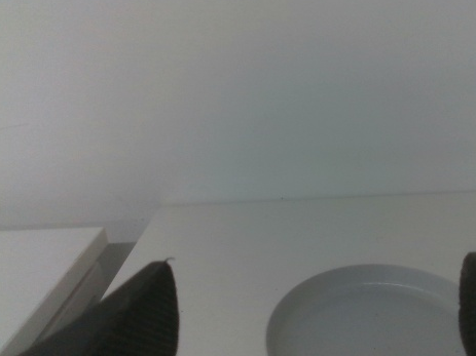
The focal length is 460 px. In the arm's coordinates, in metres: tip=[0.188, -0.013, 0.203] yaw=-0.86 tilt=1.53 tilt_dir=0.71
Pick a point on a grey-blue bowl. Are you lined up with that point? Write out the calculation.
Grey-blue bowl: at (370, 314)
Spot straight below the gripper: below the picture
Gap right in the picture ≈ 0.055 m
Gap up in the picture ≈ 0.240 m
Picture right, in the arm's axes = (cos(yaw), sin(yaw)) = (cos(-0.86), sin(-0.86)) = (0.652, -0.758)
Picture up, in the arm's axes = (-sin(yaw), cos(yaw)) = (0.758, 0.652)
Move = gap right × picture right + gap up × picture up = 0.055 × (0.652, -0.758) + 0.240 × (0.758, 0.652) = (0.218, 0.115) m
Target = tip + move = (0.188, -0.013) + (0.218, 0.115) = (0.406, 0.102) m
Distance to move = √(0.218² + 0.115²) = 0.246 m
Lined up (within 0.02 m)? 0.246 ≥ 0.02, so no
